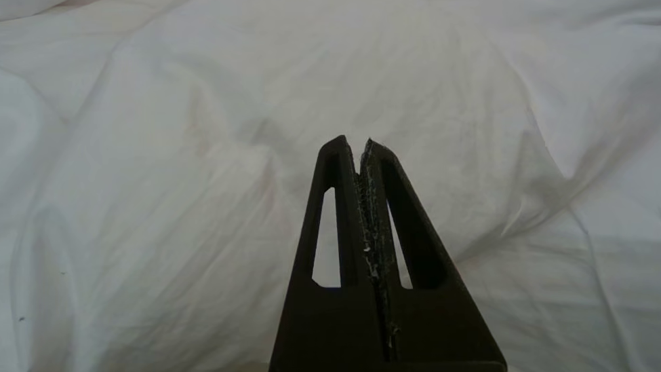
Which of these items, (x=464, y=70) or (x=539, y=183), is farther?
(x=539, y=183)

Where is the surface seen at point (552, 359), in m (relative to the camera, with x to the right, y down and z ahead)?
(0.192, 0.150, 0.383)

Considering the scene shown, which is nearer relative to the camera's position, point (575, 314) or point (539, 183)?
point (539, 183)

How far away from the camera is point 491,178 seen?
0.900 feet

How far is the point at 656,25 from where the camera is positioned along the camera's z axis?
1.167 feet

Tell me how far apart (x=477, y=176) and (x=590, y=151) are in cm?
9.6

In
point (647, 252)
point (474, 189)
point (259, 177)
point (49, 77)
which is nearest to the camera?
point (259, 177)

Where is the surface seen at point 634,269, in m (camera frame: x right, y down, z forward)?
(0.233, 0.064, 0.339)

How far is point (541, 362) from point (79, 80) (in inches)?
18.55

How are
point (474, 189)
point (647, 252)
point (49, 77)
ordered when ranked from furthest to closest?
point (49, 77), point (647, 252), point (474, 189)

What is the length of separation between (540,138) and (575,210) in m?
0.09

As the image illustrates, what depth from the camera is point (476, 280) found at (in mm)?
344

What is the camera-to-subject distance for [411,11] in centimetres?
25.6

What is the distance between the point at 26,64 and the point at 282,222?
0.34 metres

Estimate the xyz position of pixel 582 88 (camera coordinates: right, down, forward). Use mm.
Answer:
(181, -70, 313)

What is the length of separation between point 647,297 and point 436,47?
26.6cm

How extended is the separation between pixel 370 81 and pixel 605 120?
18.2 cm

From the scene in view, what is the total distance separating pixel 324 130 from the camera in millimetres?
244

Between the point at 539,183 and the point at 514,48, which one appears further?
the point at 514,48

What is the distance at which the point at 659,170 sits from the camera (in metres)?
0.36

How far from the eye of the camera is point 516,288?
1.136 feet

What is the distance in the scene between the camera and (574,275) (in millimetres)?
341

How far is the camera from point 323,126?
24.4cm
